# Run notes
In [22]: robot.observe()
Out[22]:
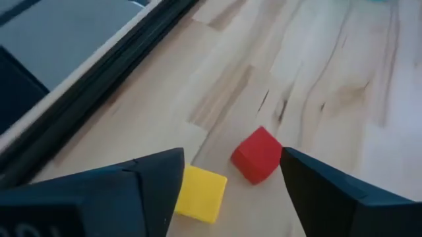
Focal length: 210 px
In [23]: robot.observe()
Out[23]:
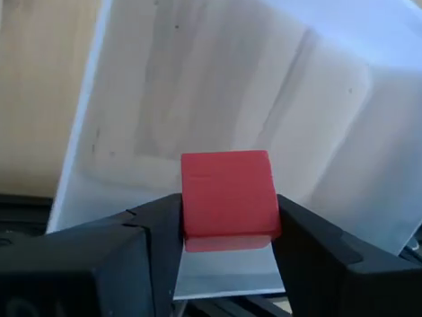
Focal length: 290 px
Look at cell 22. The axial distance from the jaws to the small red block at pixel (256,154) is 4.2 centimeters.
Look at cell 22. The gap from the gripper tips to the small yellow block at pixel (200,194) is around 3.7 centimeters.
